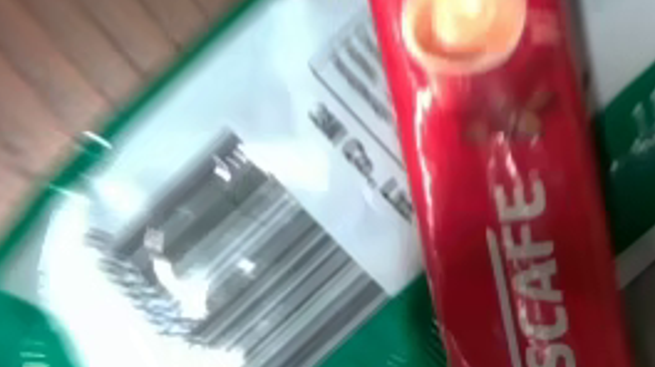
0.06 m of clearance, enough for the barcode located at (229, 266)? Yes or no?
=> Yes
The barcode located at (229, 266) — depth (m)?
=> Along the camera's viewing axis, the barcode located at (229, 266) is 0.127 m out.
